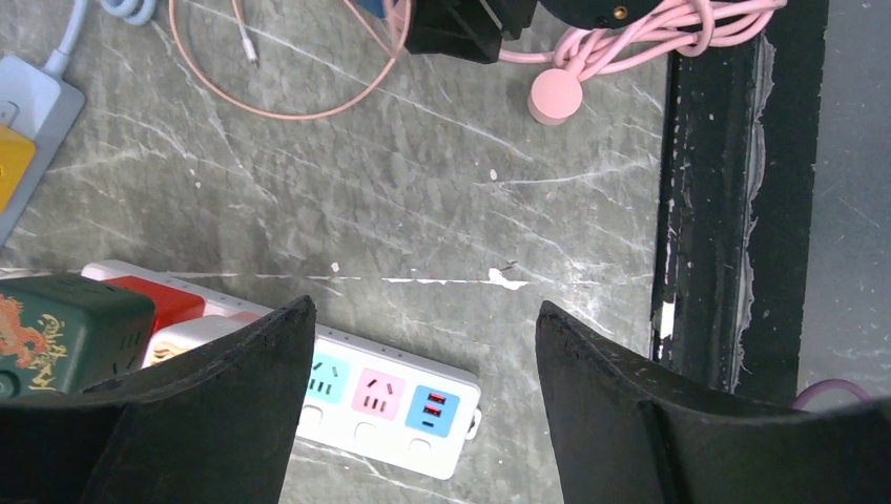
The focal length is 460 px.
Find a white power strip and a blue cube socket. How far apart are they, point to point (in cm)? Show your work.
White power strip: pixel (391, 403), depth: about 33.3 cm
Blue cube socket: pixel (434, 404), depth: about 33.4 cm
Gap across the image: about 3.2 cm
Depth gap = 33.4 - 33.3 = 0.1 cm
Total distance = sqrt(gap across the image^2 + depth gap^2) = sqrt(3.2^2 + 0.1^2) = 3.2 cm
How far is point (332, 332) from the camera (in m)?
0.345
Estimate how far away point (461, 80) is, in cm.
34.8
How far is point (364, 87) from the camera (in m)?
0.346
